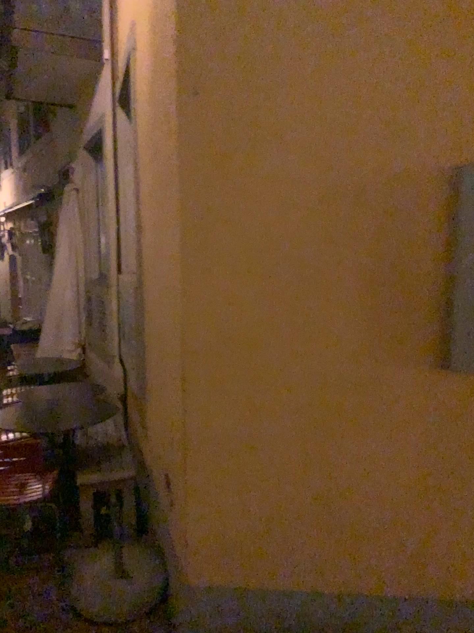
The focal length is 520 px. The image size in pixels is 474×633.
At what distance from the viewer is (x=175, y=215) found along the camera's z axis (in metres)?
1.92

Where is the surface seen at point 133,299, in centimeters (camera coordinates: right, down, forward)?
(-64, -6, 328)

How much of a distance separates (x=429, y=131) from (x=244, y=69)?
26.4 inches

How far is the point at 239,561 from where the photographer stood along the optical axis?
205 centimetres

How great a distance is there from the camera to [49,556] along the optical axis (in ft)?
9.84

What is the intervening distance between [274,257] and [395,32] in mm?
849

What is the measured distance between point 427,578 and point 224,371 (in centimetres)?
110

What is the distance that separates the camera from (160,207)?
2.74 metres

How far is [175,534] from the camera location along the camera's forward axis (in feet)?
7.89

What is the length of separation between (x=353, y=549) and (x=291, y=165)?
145cm

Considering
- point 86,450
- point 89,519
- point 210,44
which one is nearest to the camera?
point 210,44

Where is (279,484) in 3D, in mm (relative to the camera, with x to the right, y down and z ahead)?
(164, 667, 1994)

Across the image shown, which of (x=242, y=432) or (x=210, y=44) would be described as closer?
(x=210, y=44)

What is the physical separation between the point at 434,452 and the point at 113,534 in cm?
202

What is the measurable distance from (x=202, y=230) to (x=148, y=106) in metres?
1.33

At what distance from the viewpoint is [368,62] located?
1.77 meters

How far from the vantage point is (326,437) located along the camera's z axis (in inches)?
76.9

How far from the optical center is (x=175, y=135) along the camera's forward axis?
1879mm

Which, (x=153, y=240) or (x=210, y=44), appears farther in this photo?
(x=153, y=240)

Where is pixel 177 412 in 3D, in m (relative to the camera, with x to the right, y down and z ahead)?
(-0.23, 0.41, 2.07)

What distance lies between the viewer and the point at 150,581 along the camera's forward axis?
8.18 feet

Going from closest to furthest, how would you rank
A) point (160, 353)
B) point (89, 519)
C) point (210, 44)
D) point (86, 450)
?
1. point (210, 44)
2. point (160, 353)
3. point (89, 519)
4. point (86, 450)

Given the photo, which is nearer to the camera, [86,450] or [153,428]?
[153,428]
